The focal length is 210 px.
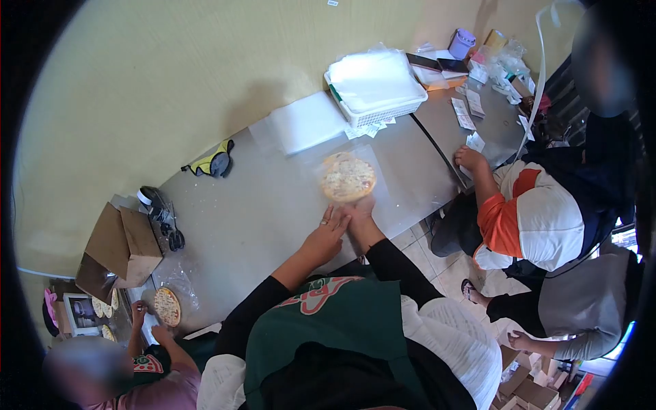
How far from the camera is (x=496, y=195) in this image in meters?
0.457

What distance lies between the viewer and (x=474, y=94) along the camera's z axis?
739 millimetres

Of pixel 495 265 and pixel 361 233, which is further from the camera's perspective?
pixel 495 265

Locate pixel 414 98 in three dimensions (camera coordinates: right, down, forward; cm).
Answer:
(28.1, -37.0, 60.5)

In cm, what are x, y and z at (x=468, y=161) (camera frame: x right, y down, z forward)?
(45.4, -15.1, 57.8)

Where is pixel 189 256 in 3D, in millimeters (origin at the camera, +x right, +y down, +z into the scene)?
(-499, 174, 595)

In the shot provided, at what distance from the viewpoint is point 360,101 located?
57.8 centimetres

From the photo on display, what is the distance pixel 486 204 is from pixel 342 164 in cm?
43.0

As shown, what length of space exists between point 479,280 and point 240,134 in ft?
5.871

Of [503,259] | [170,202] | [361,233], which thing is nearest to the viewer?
[361,233]

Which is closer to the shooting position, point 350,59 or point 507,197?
point 507,197

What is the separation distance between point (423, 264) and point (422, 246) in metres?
0.123

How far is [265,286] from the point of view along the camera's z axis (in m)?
0.385

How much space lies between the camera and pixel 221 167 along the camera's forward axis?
25.44 inches

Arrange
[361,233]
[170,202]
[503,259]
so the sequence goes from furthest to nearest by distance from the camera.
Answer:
[170,202]
[503,259]
[361,233]

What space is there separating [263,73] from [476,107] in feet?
2.907

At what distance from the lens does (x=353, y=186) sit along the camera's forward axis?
53.0 cm

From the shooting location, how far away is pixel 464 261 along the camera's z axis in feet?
4.192

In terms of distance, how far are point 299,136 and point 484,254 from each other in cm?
77.8

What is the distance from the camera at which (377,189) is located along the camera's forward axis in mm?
607

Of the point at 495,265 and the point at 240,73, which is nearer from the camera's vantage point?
the point at 240,73

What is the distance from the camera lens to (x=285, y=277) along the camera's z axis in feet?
1.277

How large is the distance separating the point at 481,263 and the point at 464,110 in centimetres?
64.5
